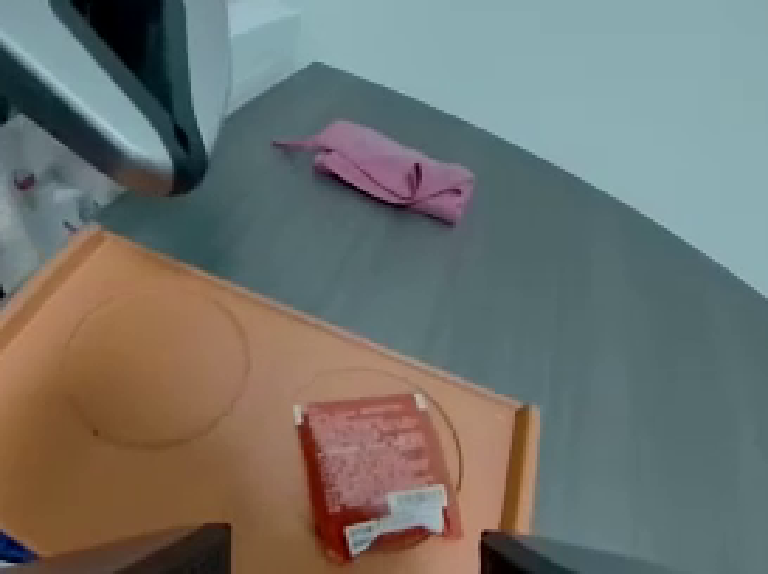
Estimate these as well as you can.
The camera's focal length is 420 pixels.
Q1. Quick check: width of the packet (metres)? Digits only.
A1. 0.055

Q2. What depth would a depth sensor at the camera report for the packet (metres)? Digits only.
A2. 0.160

